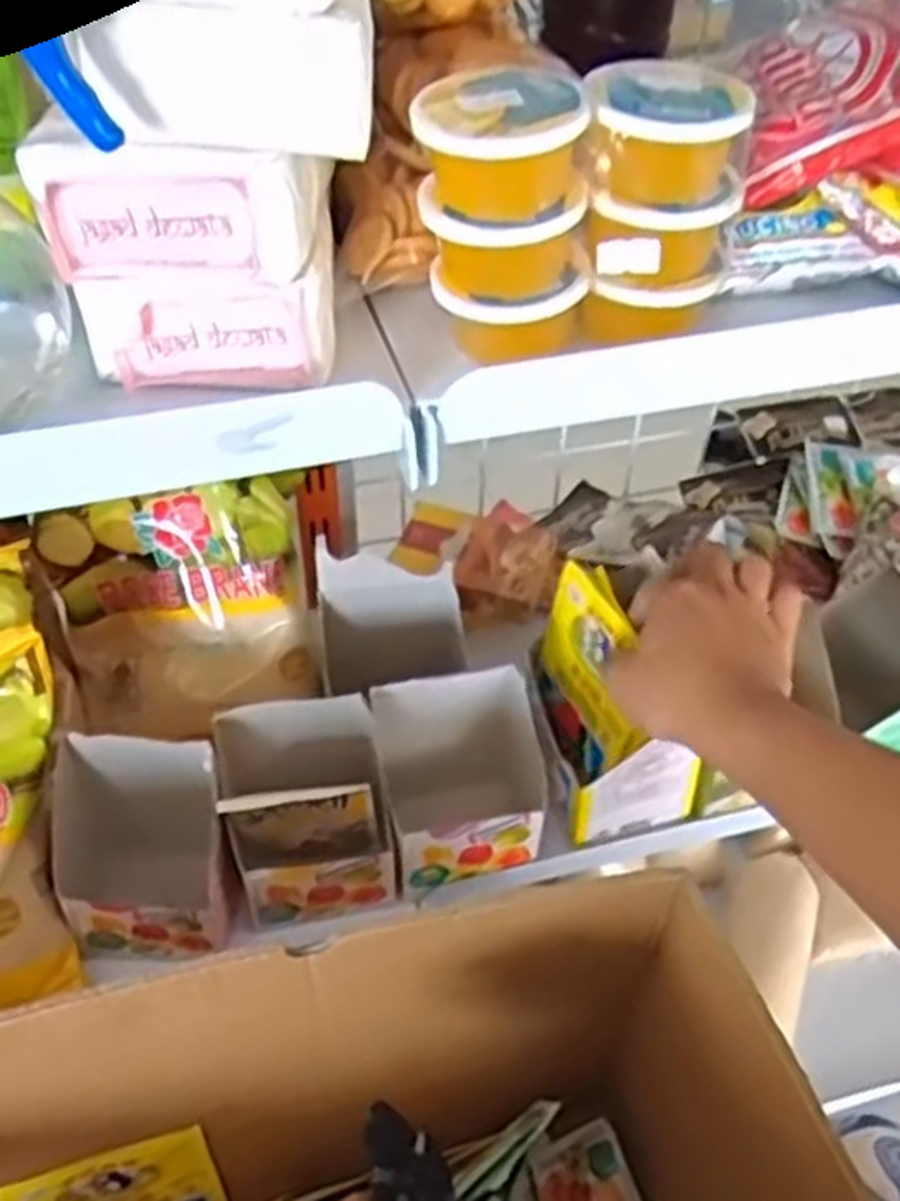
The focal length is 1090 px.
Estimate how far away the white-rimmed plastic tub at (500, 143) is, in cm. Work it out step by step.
Edges: (409, 123), (590, 123)
Actual size ≈ 6.0 cm
Apparent size = 590 − 409 = 181 px
Distance from the camera = focal length × actual size / apparent size = 1090 × 6.0 / 181 = 36.1 cm
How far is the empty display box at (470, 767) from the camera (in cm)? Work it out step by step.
Edges: (444, 675), (484, 875)
Actual size ≈ 11.8 cm
Apparent size = √((484 − 444)² + (875 − 675)²) = 204 px
Distance from the camera = focal length × actual size / apparent size = 1090 × 11.8 / 204 = 63.0 cm
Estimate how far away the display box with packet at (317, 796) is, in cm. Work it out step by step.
Edges: (282, 701), (321, 916)
Actual size ≈ 12.2 cm
Apparent size = √((321 − 282)² + (916 − 701)²) = 219 px
Distance from the camera = focal length × actual size / apparent size = 1090 × 12.2 / 219 = 60.7 cm
